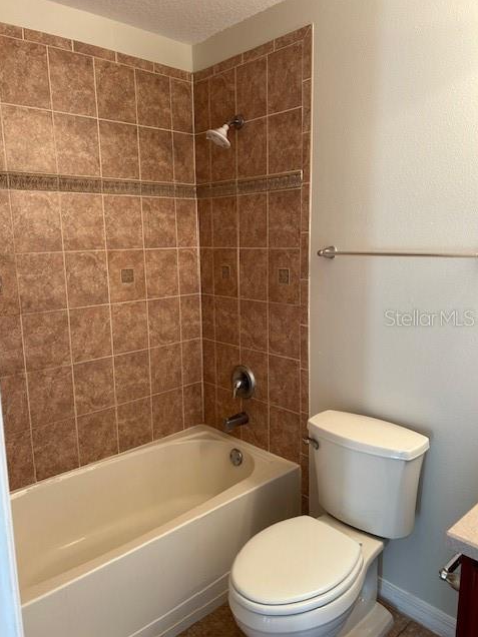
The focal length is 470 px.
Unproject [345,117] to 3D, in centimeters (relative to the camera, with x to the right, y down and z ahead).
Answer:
(41, -78, 184)

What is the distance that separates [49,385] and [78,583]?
2.89 feet

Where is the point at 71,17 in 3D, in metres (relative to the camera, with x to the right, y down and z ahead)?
(-0.72, -1.30, 2.04)

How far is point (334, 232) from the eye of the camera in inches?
76.5

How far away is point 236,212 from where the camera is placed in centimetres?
233

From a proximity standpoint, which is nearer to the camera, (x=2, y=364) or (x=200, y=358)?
(x=2, y=364)

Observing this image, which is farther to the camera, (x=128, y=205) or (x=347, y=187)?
(x=128, y=205)

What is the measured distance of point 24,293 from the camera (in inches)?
79.6

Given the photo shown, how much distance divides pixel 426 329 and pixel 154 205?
1.44 m

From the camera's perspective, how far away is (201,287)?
2.65 meters

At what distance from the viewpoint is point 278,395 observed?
2.28 meters

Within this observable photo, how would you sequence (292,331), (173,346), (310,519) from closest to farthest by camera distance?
1. (310,519)
2. (292,331)
3. (173,346)

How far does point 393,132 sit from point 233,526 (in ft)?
5.51

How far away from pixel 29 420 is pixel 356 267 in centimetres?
155

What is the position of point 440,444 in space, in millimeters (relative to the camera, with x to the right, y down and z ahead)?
(732, 457, 1725)

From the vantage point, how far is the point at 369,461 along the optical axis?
1687 millimetres

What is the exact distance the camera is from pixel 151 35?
230 cm

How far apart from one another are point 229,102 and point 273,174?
471mm

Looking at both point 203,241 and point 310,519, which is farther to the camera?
point 203,241

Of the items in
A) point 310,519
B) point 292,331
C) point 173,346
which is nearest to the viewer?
point 310,519

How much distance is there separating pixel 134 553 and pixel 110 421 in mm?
800

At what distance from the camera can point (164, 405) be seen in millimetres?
2573

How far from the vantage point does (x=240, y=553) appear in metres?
1.60
